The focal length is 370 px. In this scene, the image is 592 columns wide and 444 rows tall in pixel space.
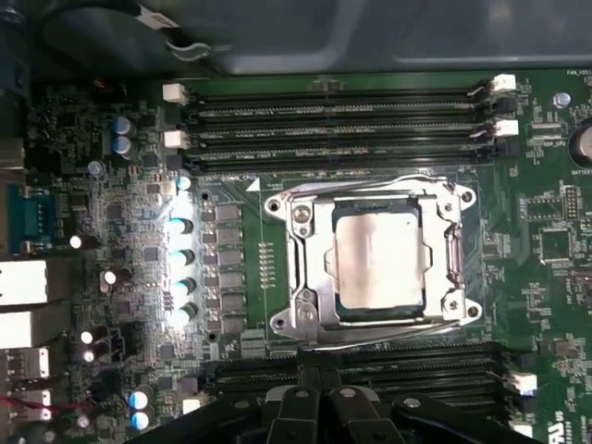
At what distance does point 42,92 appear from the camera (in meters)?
0.17

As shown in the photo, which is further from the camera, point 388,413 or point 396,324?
point 396,324

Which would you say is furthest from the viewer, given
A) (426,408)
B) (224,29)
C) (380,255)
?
(380,255)

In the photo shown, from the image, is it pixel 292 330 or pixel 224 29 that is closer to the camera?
pixel 224 29

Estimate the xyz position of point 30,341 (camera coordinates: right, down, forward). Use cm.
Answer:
(-10.5, 4.5, 14.3)

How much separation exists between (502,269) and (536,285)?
0.02 metres

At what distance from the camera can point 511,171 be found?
0.18 metres

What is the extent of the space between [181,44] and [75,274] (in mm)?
113

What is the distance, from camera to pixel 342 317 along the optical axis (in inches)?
6.84

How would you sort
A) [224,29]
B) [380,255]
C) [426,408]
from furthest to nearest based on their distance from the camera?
[380,255]
[224,29]
[426,408]

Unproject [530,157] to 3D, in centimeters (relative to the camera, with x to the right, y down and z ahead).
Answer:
(11.9, -3.5, 18.3)

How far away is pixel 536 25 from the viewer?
0.15m

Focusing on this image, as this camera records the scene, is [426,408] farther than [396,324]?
No

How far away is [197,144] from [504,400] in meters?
0.18

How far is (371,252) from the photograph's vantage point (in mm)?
171

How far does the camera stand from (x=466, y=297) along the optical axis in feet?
0.59

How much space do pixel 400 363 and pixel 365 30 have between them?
0.492ft

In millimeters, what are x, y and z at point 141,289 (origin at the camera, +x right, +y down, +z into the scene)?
(-72, 30, 173)

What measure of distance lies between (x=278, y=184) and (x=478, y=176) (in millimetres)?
100

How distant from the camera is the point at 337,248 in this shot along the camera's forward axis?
0.561ft

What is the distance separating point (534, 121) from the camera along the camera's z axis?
0.602 feet

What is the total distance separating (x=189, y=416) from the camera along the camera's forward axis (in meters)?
0.10

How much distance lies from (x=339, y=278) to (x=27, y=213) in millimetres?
144
